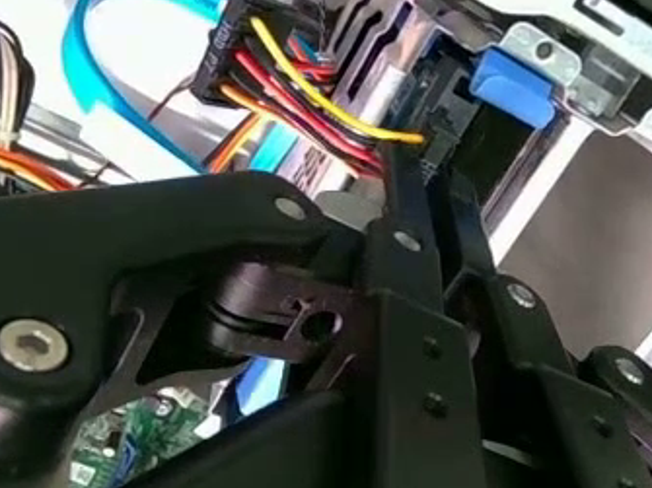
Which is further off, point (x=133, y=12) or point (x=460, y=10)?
point (x=133, y=12)
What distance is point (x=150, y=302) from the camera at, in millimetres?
95
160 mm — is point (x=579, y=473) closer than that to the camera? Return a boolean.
true
